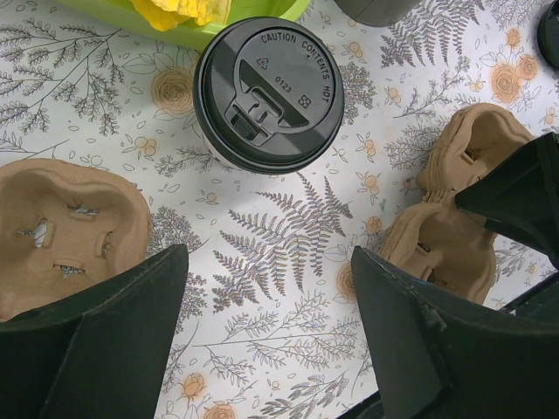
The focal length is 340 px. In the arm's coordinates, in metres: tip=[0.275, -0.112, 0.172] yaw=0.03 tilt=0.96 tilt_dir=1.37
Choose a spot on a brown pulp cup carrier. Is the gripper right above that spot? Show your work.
Brown pulp cup carrier: at (100, 242)
Where the gripper would land: (217, 241)
Error right in the image ≈ -0.091 m
Error up in the image ≈ 0.000 m
Image right, in the arm's axes = (cos(yaw), sin(yaw)) = (cos(0.03), sin(0.03)) = (1.000, 0.030)
Image up, in the arm's axes = (-sin(yaw), cos(yaw)) = (-0.030, 1.000)
Move = error right · image right + error up · image up = -0.091 · (1.000, 0.030) + 0.000 · (-0.030, 1.000) = (-0.091, -0.003) m
Goal = tip + move = (0.275, -0.112) + (-0.091, -0.003) = (0.184, -0.115) m
Distance to move = √((-0.091)² + (-0.003)²) = 0.091 m
Lined up (within 0.02 m)? 0.091 ≥ 0.02, so no
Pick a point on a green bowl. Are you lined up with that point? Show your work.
Green bowl: at (119, 13)
Where the gripper would land: (217, 241)
Error right in the image ≈ -0.075 m
Error up in the image ≈ 0.146 m
Image right, in the arm's axes = (cos(yaw), sin(yaw)) = (cos(0.03), sin(0.03)) = (1.000, 0.030)
Image up, in the arm's axes = (-sin(yaw), cos(yaw)) = (-0.030, 1.000)
Move = error right · image right + error up · image up = -0.075 · (1.000, 0.030) + 0.146 · (-0.030, 1.000) = (-0.079, 0.144) m
Goal = tip + move = (0.275, -0.112) + (-0.079, 0.144) = (0.196, 0.032) m
Distance to move = √((-0.079)² + 0.144²) = 0.164 m
Lined up (within 0.02 m)? 0.164 ≥ 0.02, so no
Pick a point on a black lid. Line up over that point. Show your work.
Black lid: at (268, 89)
Where the gripper would land: (217, 241)
Error right in the image ≈ 0.009 m
Error up in the image ≈ 0.087 m
Image right, in the arm's axes = (cos(yaw), sin(yaw)) = (cos(0.03), sin(0.03)) = (1.000, 0.030)
Image up, in the arm's axes = (-sin(yaw), cos(yaw)) = (-0.030, 1.000)
Move = error right · image right + error up · image up = 0.009 · (1.000, 0.030) + 0.087 · (-0.030, 1.000) = (0.006, 0.087) m
Goal = tip + move = (0.275, -0.112) + (0.006, 0.087) = (0.281, -0.025) m
Distance to move = √(0.006² + 0.087²) = 0.087 m
Lined up before the move (within 0.02 m)? 0.087 ≥ 0.02, so no
